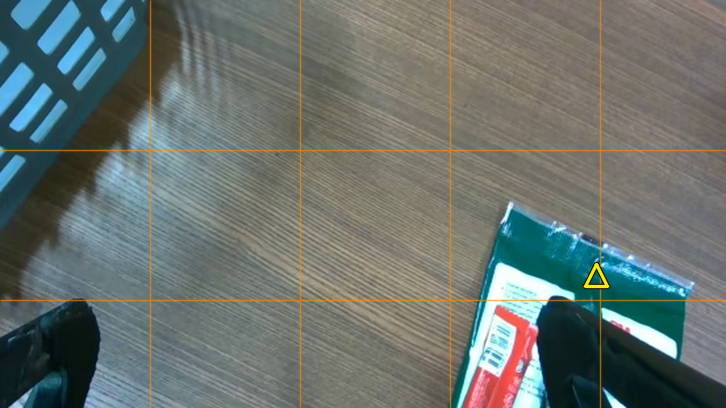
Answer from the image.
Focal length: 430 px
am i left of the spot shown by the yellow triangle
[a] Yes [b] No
a
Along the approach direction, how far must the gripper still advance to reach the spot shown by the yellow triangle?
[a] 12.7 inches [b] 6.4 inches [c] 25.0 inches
b
